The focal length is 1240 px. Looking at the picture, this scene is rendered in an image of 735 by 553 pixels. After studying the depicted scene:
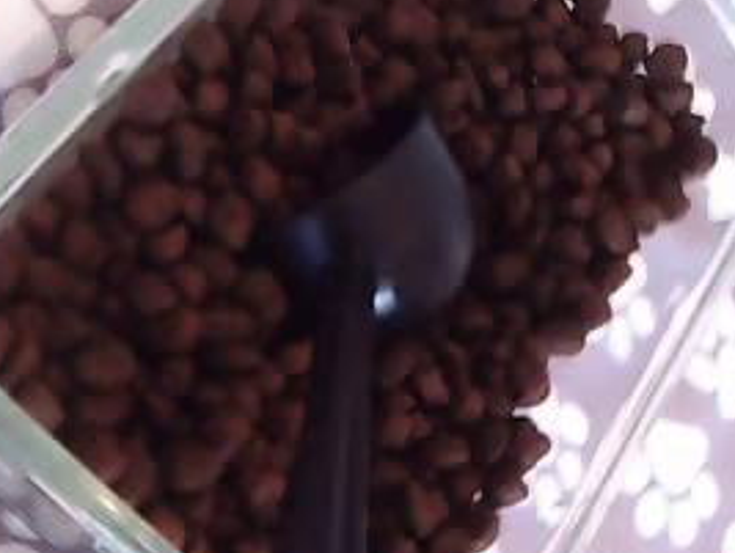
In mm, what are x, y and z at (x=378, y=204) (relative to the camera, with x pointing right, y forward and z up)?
(2, 213, 12)

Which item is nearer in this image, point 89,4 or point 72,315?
point 72,315

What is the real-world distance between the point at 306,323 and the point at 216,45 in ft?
0.167

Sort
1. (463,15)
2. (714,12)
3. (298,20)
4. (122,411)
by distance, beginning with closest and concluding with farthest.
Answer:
(122,411)
(298,20)
(463,15)
(714,12)

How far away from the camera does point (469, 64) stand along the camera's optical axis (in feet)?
0.875

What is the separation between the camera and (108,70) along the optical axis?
195mm

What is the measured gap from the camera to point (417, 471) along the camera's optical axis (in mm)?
229

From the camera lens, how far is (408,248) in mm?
215

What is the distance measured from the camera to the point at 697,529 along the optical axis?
32.1cm

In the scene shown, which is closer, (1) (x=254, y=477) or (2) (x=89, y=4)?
(1) (x=254, y=477)

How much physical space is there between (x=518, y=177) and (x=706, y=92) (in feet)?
0.388

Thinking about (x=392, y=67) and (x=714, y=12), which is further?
(x=714, y=12)

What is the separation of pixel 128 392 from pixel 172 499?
19 mm

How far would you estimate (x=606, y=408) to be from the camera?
1.033ft

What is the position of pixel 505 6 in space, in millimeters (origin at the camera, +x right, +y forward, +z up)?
(29, 276, 57)

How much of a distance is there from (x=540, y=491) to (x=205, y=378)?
114 mm

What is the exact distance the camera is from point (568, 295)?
0.869ft

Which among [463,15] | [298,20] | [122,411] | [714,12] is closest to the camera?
[122,411]

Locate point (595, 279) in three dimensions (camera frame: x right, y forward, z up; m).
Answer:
(0.049, 0.271, -0.001)

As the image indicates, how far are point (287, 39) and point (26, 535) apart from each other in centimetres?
10.4

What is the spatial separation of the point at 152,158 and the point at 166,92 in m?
0.012

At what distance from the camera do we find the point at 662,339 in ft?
1.083

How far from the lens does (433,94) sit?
0.260m
